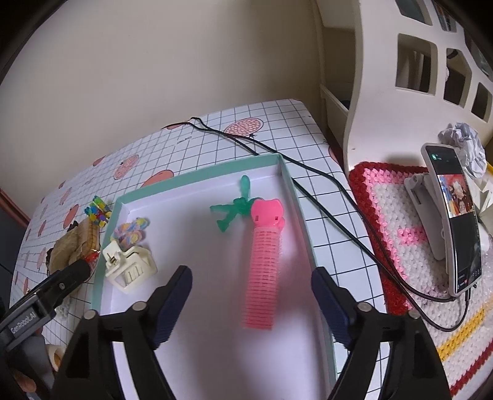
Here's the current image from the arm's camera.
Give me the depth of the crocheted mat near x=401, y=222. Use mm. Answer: Approx. 162 mm.
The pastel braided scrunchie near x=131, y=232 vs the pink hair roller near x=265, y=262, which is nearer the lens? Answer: The pink hair roller.
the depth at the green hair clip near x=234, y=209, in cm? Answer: Approx. 19.0 cm.
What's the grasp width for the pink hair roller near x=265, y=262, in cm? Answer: Approx. 2.2 cm.
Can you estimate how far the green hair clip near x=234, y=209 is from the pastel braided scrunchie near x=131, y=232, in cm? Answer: Approx. 12.3 cm.
